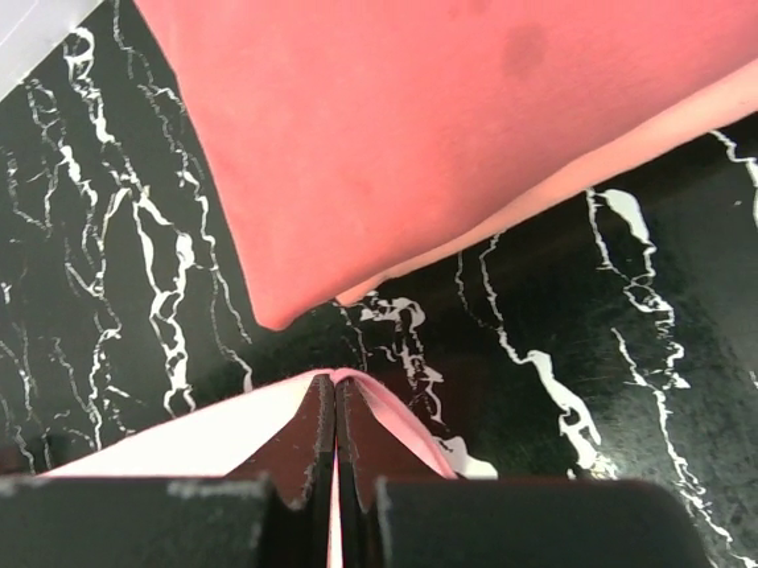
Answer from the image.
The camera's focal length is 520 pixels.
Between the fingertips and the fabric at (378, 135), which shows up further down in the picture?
The fingertips are further down in the picture.
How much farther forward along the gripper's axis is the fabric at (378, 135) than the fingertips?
The fabric at (378, 135) is 69 millimetres ahead.
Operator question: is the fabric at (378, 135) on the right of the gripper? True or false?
true
